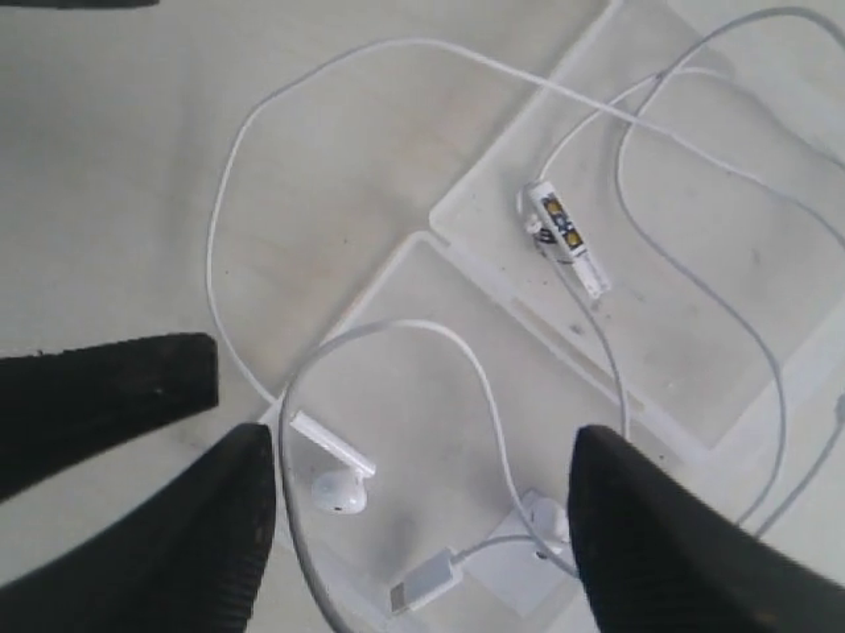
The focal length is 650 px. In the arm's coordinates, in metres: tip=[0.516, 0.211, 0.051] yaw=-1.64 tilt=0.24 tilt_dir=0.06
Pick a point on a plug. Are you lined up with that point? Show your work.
Plug: pixel (425, 576)
Where the gripper would land: (429, 379)
Gap right in the picture: about 0.001 m
Gap up in the picture: about -0.053 m
Picture right, in the arm's axes = (cos(yaw), sin(yaw)) = (cos(-1.64), sin(-1.64)) = (-0.069, -0.998)
Picture up, in the arm's axes = (-sin(yaw), cos(yaw)) = (0.998, -0.069)
Move = gap right * picture right + gap up * picture up = 0.001 * (-0.069, -0.998) + (-0.053) * (0.998, -0.069) = (-0.053, 0.003) m
Goal = tip + move = (0.516, 0.211) + (-0.053, 0.003) = (0.463, 0.214) m
Length of the move = sqrt((-0.053)^2 + 0.003^2) = 0.053 m
Lined up (within 0.02 m)? 0.053 >= 0.02, so no
